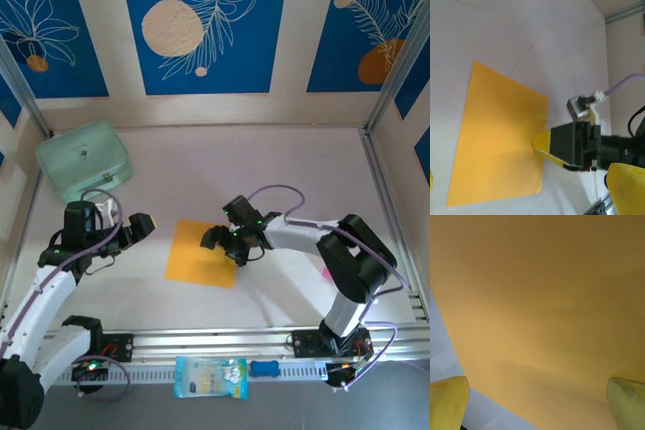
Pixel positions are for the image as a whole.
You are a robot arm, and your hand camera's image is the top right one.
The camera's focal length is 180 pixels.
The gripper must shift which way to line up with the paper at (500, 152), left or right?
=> left
